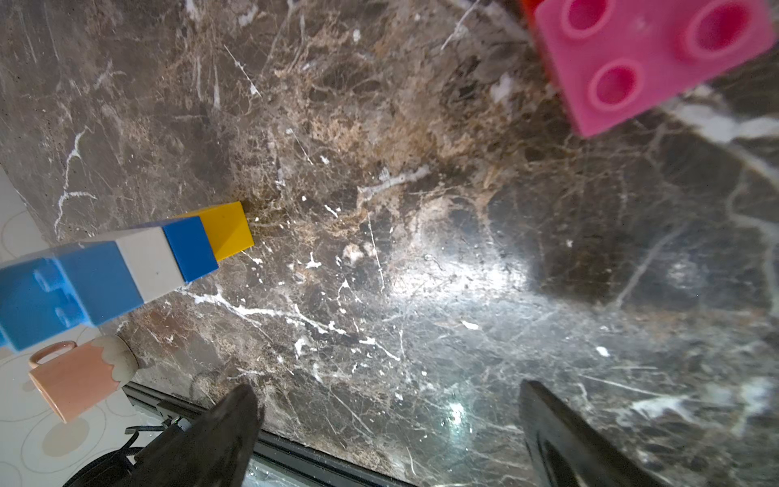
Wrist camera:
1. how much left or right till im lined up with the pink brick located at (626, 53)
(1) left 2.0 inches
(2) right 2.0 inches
(2)
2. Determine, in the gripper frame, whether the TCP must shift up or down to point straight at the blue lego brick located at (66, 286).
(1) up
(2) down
(1)
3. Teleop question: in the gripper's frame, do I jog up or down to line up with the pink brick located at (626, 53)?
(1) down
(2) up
(2)
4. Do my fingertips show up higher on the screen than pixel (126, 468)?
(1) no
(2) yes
(2)
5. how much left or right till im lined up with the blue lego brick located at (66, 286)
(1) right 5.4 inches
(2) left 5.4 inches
(2)
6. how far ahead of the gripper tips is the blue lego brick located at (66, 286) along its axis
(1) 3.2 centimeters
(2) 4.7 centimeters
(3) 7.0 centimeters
(1)
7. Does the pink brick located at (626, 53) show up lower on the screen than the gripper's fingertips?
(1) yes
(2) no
(2)
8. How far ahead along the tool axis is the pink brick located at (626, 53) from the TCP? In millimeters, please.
7 millimeters
